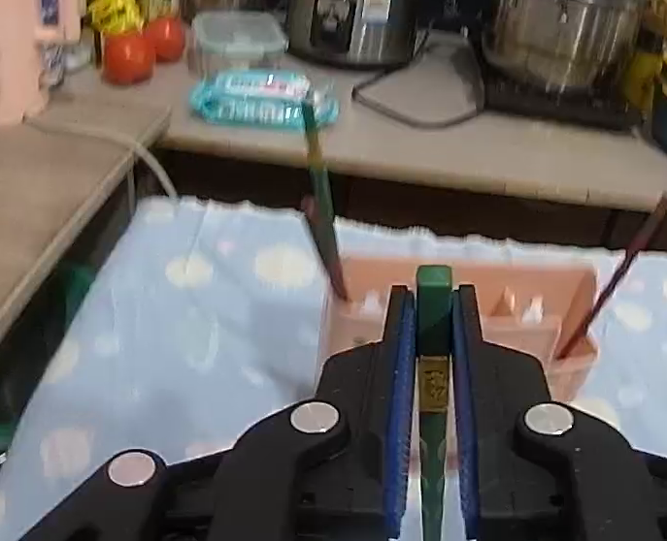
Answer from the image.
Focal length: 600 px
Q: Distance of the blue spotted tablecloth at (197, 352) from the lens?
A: The camera is 479 millimetres from the blue spotted tablecloth at (197, 352).
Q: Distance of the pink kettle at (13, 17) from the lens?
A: The camera is 591 millimetres from the pink kettle at (13, 17).
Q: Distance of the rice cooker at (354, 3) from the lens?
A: The camera is 896 millimetres from the rice cooker at (354, 3).
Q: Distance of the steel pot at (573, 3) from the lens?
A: The camera is 778 millimetres from the steel pot at (573, 3).
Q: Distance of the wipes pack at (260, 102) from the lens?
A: The camera is 770 millimetres from the wipes pack at (260, 102).
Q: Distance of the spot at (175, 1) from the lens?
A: The camera is 1042 millimetres from the spot at (175, 1).
